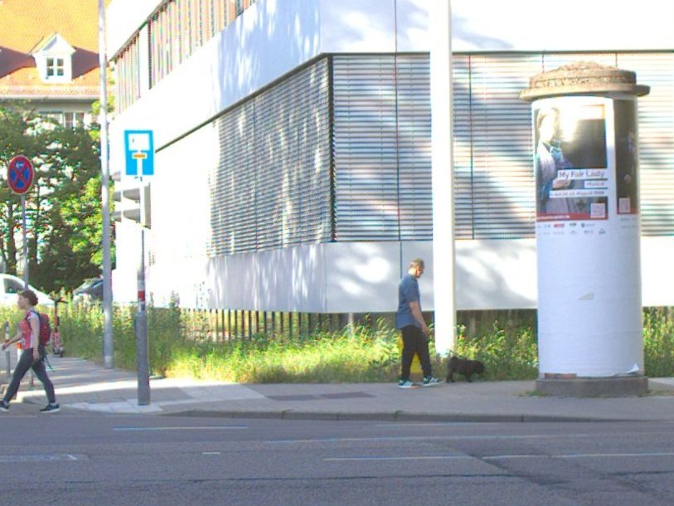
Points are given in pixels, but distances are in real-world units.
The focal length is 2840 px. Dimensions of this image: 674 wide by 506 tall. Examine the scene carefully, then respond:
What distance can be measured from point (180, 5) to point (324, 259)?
27555 mm

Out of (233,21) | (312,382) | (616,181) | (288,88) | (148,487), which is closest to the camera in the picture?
(148,487)

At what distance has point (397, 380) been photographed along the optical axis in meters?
40.4

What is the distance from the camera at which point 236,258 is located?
63.7 m

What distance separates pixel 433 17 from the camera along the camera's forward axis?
47.2 meters

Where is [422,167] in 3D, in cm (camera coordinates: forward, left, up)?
(4732, -142, 142)

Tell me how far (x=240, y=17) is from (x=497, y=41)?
17.8 metres

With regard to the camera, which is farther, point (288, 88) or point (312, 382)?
point (288, 88)

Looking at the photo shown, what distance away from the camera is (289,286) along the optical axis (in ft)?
182

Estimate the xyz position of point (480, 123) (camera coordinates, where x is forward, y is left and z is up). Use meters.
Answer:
(47.36, -2.38, 2.14)

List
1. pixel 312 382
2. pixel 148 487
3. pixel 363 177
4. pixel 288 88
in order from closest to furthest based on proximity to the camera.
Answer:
pixel 148 487 → pixel 312 382 → pixel 363 177 → pixel 288 88

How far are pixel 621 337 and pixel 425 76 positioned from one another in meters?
11.9

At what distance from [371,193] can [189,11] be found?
30515mm

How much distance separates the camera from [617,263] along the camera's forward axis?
119 feet

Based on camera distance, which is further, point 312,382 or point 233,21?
point 233,21

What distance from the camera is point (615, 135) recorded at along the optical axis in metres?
36.3

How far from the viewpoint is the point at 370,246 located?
4704cm

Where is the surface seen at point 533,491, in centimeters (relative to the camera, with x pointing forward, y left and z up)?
(2048, -141, -170)

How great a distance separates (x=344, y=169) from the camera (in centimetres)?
4856

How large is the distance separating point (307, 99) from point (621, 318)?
1788 cm

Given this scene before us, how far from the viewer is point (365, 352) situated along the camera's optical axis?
41253 mm

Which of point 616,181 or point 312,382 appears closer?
point 616,181

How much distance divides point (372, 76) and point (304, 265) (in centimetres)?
658
